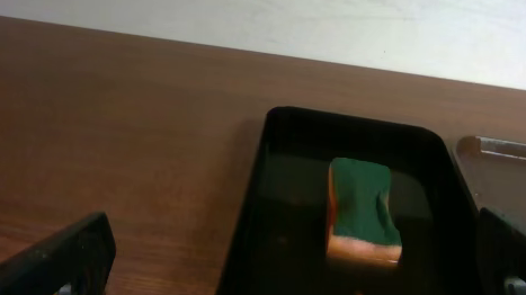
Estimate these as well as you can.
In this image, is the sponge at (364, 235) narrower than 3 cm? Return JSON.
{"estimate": false}
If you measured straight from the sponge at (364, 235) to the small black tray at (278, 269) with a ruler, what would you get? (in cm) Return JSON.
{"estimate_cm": 7.0}
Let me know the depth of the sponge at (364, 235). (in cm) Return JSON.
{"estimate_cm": 28.1}
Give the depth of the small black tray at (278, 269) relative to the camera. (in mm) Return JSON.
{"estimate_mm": 275}
